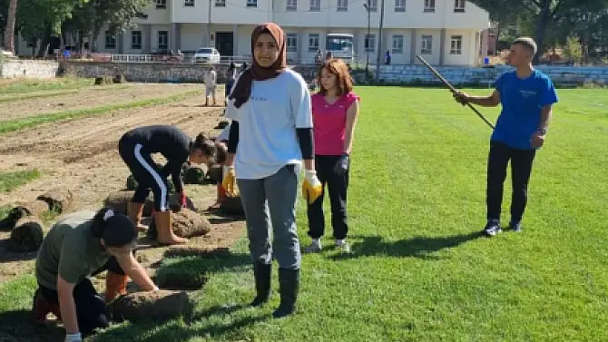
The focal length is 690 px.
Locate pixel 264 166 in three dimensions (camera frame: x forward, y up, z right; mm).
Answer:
(4267, 28, -245)

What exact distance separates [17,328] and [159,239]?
2.19 m

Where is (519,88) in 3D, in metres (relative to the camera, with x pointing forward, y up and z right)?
(6.67, 0.78, 2.02)

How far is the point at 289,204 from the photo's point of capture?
172 inches

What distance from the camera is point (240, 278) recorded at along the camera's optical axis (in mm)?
5256

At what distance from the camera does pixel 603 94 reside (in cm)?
3774

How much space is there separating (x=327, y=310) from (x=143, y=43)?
62.0 meters

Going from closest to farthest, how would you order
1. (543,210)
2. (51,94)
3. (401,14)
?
(543,210) → (51,94) → (401,14)

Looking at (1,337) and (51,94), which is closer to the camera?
(1,337)

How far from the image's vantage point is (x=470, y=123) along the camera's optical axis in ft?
59.7

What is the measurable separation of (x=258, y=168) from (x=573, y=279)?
265cm

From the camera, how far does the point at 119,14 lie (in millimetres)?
55827

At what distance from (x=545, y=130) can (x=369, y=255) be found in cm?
213

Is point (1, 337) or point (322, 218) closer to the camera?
point (1, 337)

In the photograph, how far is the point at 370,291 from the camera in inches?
193

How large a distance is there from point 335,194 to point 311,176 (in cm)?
158

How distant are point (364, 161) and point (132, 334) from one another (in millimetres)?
7544

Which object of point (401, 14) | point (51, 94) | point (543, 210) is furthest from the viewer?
point (401, 14)

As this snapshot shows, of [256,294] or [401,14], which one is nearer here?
[256,294]

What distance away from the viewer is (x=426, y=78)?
49679 mm

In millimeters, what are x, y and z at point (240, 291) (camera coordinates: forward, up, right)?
(4937, -862, -459)

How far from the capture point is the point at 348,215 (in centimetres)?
750

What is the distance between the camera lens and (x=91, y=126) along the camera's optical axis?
52.8 feet
